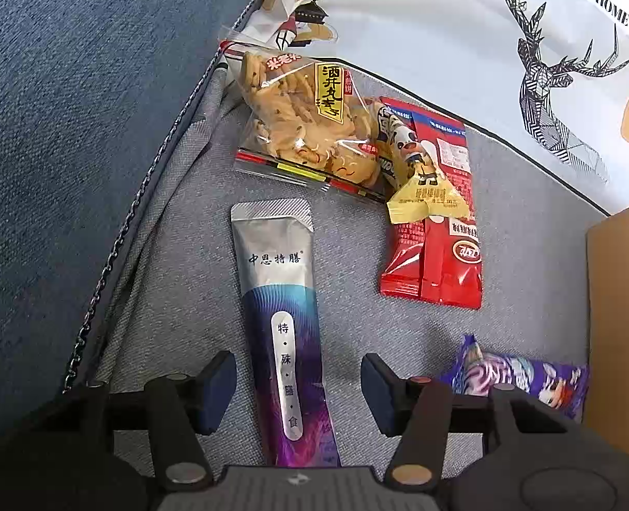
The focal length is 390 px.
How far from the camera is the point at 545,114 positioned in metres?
0.30

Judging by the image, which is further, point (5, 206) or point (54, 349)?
point (54, 349)

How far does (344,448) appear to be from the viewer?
16.0cm

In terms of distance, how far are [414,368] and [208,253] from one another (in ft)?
0.38

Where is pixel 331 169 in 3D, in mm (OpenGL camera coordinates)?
(9, 43, -190)

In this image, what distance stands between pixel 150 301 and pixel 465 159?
207 mm

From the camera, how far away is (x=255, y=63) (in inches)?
7.01

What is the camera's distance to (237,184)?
0.20m

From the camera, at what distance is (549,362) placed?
187mm

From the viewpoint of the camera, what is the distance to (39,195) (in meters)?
0.08

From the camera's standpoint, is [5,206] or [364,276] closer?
[5,206]

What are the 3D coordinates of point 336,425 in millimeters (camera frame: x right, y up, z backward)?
(10, -78, -164)

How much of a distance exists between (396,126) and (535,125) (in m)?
0.20

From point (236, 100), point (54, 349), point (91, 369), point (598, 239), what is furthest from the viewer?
point (598, 239)

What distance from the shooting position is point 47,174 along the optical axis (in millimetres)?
77

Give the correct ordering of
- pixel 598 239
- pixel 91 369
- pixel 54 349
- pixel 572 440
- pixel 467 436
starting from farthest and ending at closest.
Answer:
pixel 598 239
pixel 467 436
pixel 91 369
pixel 54 349
pixel 572 440

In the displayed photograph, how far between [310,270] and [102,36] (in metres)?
0.13

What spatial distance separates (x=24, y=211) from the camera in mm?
71

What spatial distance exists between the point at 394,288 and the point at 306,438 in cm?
8.6

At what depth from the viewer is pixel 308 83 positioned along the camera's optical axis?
18.5 centimetres

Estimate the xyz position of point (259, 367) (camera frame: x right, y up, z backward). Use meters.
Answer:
(-0.023, -0.048, -0.159)

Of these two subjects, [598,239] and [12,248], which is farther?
[598,239]

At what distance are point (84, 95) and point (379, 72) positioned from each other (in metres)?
0.23
